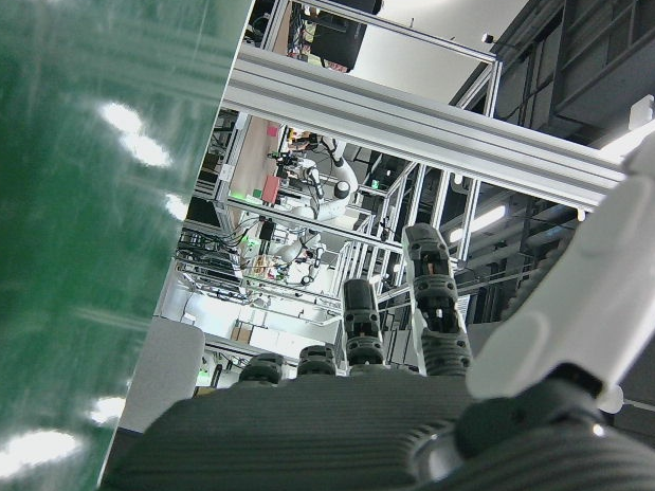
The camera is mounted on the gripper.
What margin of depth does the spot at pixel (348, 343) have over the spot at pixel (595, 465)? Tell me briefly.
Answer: The spot at pixel (348, 343) sits 0.165 meters further back.
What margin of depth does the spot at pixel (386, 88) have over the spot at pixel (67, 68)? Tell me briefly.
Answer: The spot at pixel (386, 88) sits 0.402 meters further back.
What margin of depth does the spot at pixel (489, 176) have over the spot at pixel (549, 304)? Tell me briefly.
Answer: The spot at pixel (489, 176) sits 0.434 meters further back.
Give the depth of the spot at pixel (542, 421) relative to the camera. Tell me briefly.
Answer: 0.071 meters, roughly.
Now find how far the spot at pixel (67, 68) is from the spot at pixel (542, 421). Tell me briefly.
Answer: Just about 0.112 meters.
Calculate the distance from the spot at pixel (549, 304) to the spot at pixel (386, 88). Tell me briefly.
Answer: Around 0.461 meters.
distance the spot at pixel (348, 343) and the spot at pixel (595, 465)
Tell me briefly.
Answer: Approximately 0.168 meters.
